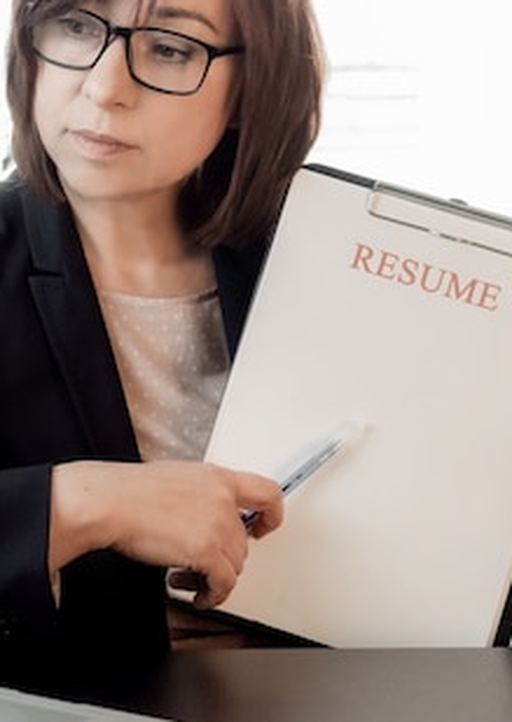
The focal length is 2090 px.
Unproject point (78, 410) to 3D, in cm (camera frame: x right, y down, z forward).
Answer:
(-14, 4, 170)

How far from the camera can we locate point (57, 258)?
5.81ft

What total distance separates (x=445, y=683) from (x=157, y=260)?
72 cm

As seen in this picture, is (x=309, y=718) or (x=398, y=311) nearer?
(x=309, y=718)

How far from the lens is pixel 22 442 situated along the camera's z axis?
5.52ft

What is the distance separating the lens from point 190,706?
3.84 ft

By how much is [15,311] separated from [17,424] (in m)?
0.10

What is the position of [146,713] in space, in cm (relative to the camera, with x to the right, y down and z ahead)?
(-6, 19, 115)

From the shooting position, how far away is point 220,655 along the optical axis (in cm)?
134

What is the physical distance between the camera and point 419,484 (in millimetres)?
1570

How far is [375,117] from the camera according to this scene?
274 centimetres

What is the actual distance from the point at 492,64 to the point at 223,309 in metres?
1.02

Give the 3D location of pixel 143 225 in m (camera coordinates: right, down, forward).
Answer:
(-0.10, -0.12, 1.88)

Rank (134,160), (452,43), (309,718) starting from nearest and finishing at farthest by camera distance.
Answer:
(309,718)
(134,160)
(452,43)

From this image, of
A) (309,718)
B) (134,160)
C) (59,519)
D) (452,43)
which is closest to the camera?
(309,718)

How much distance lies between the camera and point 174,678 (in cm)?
125

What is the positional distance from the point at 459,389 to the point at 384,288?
0.10 metres

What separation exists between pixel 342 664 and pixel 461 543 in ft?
0.91

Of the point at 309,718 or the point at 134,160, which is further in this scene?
the point at 134,160

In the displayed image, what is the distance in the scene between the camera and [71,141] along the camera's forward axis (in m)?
1.73

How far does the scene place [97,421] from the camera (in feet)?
5.57

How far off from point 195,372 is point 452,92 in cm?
101

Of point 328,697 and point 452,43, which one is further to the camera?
point 452,43
